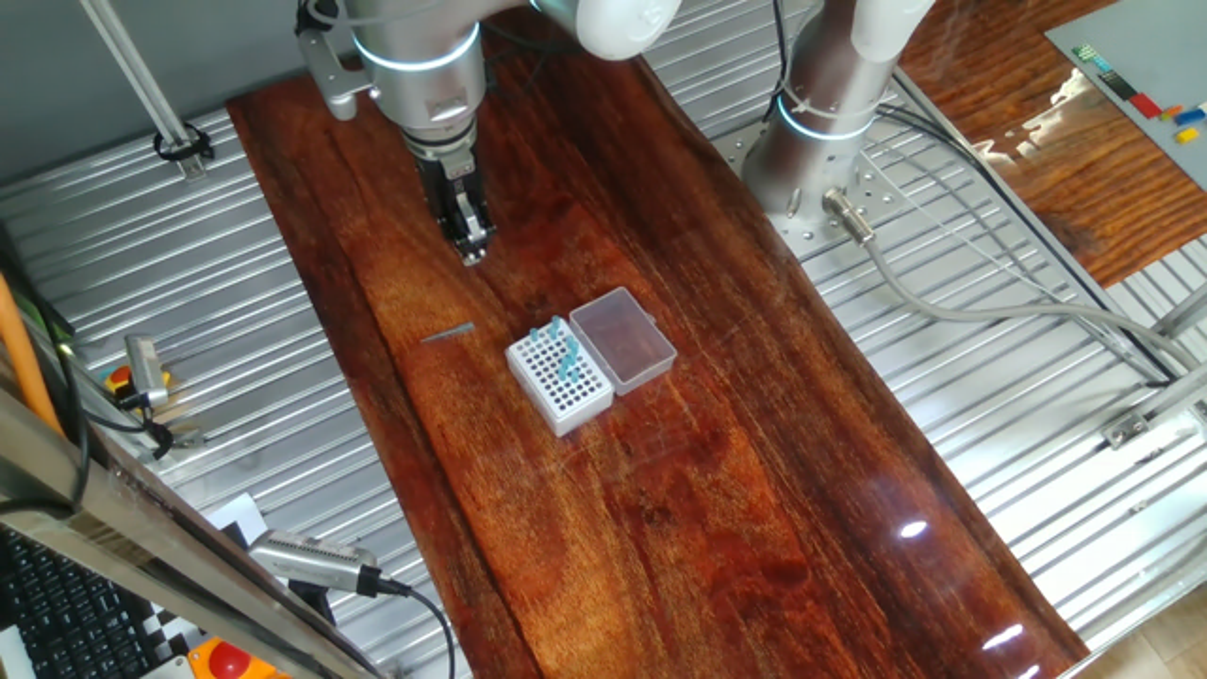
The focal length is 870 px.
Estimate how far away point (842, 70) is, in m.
0.98
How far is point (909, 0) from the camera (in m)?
0.90
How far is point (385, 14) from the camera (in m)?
0.64
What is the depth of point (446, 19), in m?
0.66
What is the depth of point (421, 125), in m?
0.74
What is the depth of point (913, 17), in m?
0.93
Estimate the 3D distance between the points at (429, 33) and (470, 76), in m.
0.07
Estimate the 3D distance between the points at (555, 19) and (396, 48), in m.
0.12
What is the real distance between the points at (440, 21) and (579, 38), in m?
0.11
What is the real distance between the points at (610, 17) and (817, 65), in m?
0.46
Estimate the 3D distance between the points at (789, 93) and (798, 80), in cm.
3.2
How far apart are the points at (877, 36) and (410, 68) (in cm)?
51.9
